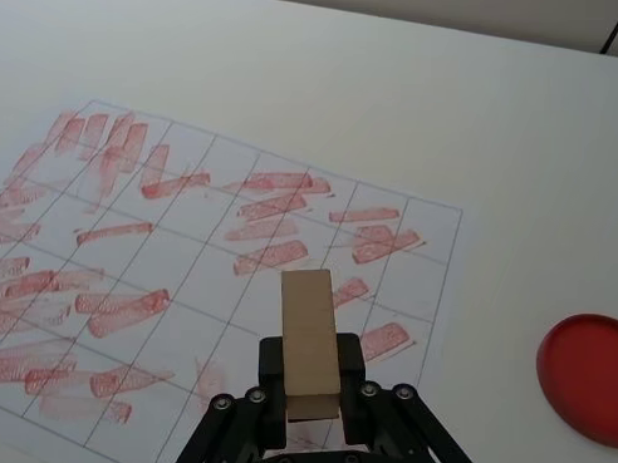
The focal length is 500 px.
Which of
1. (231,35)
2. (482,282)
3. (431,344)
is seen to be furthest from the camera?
(231,35)

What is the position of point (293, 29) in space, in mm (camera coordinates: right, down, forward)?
(-13, -164, 396)

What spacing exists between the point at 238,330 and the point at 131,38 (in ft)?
0.86

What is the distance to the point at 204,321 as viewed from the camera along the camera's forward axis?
257 millimetres

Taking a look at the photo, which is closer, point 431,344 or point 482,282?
point 431,344

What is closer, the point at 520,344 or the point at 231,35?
the point at 520,344

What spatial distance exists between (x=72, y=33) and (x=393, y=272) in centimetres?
31.6

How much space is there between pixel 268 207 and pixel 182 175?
6.1cm

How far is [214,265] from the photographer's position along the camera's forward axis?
277mm

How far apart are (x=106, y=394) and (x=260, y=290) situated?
0.09 metres

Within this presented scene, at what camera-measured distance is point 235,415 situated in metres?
0.15

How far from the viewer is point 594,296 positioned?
28.1 cm

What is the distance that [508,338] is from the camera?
0.26 metres

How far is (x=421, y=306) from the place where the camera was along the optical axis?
27.0cm

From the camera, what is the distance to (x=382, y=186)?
31.7 centimetres

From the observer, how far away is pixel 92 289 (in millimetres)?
263

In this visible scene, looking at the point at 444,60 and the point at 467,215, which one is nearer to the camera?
the point at 467,215

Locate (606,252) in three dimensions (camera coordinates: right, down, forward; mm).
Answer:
(177, 13, 299)

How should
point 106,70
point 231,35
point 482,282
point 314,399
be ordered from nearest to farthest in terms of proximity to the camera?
1. point 314,399
2. point 482,282
3. point 106,70
4. point 231,35

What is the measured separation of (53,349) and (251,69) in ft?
0.78

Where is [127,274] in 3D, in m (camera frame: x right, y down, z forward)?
(-0.100, 0.024, 0.270)

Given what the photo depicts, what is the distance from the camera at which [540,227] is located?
0.31 metres

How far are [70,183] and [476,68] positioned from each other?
1.003ft
